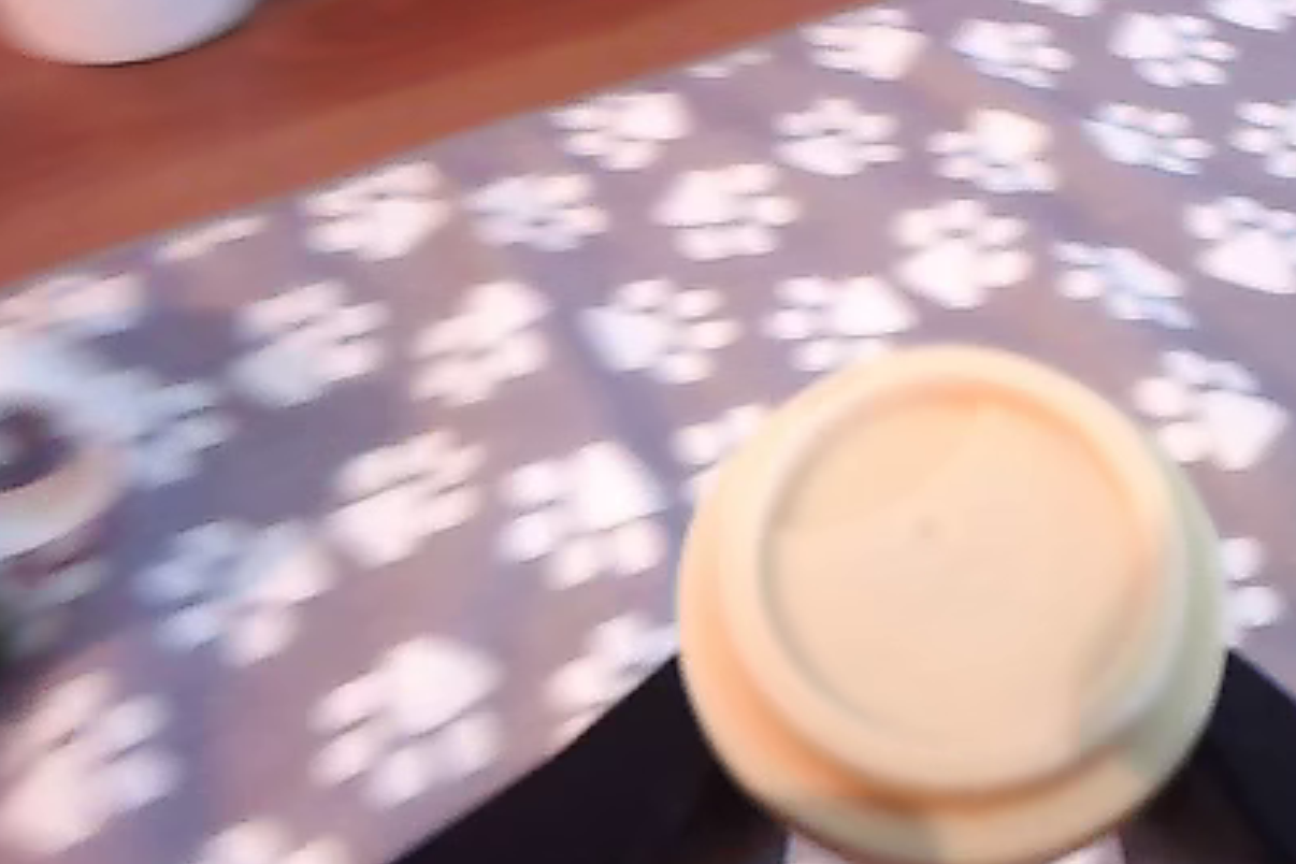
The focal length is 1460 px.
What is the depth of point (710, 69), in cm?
38.6
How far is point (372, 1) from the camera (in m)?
0.413
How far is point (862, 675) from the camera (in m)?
0.082
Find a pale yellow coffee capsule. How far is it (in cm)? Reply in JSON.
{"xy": [949, 601], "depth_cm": 8.4}
